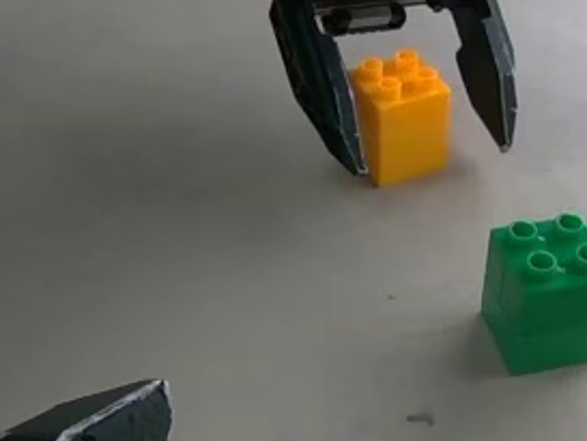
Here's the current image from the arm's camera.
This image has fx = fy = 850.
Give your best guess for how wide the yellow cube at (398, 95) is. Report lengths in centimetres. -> About 3.4 centimetres across.
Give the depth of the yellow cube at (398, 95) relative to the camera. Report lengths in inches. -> Close to 12.3 inches.
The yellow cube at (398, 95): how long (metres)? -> It's about 0.048 metres long.
